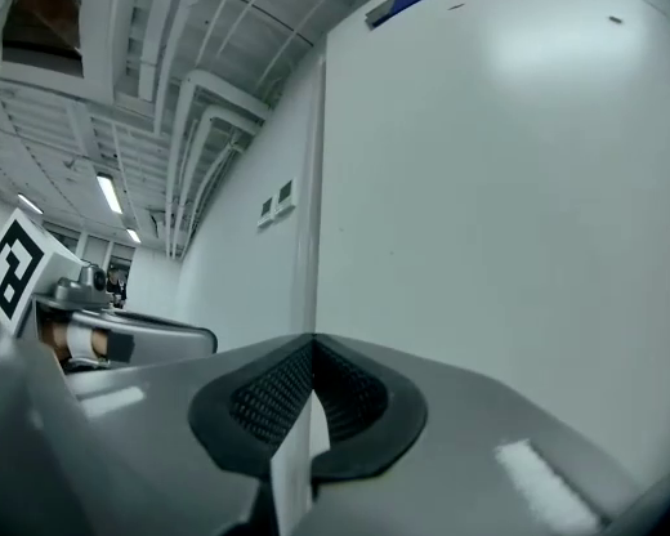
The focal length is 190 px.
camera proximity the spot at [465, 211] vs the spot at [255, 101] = the spot at [465, 211]
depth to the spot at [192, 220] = 2054 millimeters
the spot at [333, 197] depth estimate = 221 millimeters
